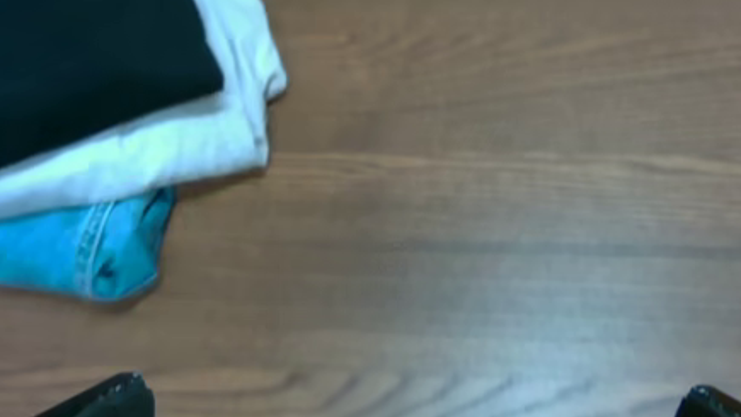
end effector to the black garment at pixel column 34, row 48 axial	0.266 meters
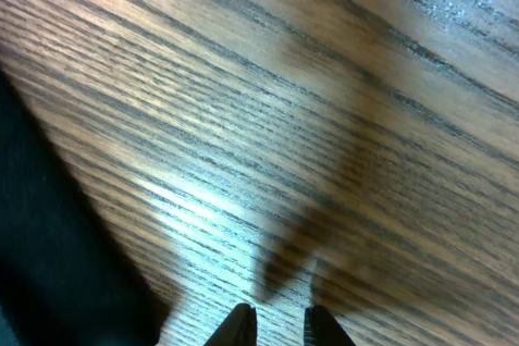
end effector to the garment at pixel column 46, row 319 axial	0.013 meters
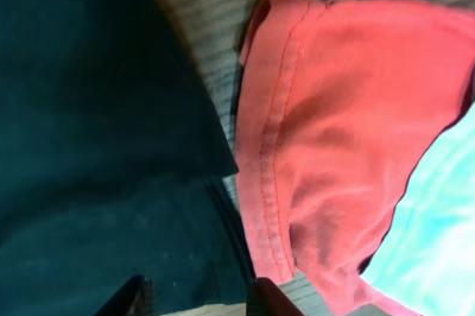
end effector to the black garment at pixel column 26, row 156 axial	0.078 meters
